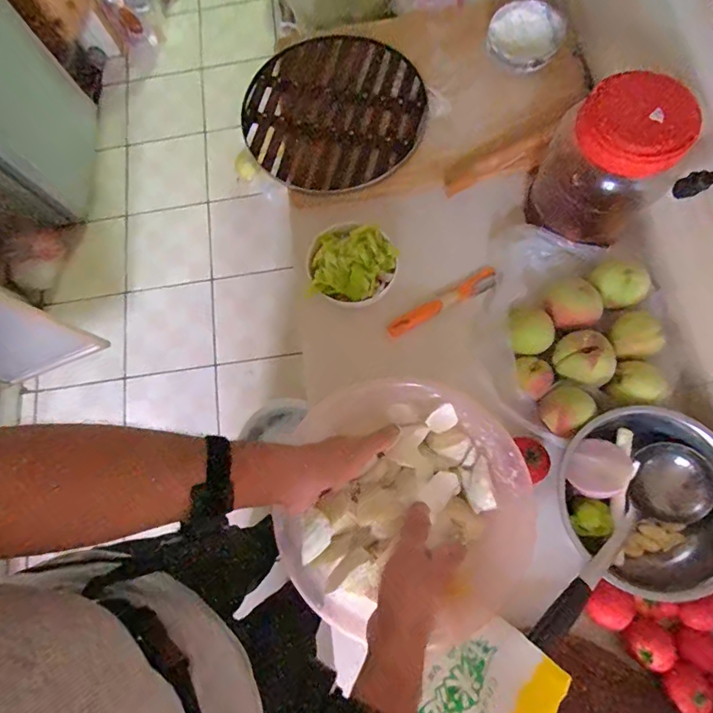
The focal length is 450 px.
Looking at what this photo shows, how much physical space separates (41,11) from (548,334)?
192.0 centimetres

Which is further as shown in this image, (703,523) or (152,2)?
(152,2)

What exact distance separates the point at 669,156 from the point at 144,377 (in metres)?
1.49

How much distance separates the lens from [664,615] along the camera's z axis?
1.638 feet

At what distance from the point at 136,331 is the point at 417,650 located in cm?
144.6

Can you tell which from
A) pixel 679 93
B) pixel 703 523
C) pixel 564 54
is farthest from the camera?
pixel 564 54

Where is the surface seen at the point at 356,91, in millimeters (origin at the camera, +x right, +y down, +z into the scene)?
(0, -422, 718)

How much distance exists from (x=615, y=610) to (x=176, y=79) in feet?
7.02

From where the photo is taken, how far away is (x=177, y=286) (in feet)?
5.20

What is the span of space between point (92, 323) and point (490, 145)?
55.02 inches

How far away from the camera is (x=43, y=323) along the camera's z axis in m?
1.21

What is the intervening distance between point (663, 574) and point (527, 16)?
0.79 meters

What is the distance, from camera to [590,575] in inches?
19.15

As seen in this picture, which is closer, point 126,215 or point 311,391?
point 311,391

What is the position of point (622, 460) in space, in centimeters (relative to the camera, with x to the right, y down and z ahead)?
(31.8, 12.4, 53.8)

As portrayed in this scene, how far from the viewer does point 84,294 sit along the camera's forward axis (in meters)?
1.56

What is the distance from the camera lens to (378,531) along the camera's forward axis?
1.726 ft

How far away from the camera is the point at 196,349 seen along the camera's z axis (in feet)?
5.01

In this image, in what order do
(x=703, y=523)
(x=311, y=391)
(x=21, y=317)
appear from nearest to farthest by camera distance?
(x=703, y=523), (x=21, y=317), (x=311, y=391)

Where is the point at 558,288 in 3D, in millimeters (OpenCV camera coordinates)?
(267, -90, 593)

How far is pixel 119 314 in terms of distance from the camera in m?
1.55

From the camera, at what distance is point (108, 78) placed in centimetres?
186.1

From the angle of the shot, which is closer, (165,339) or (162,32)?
(165,339)
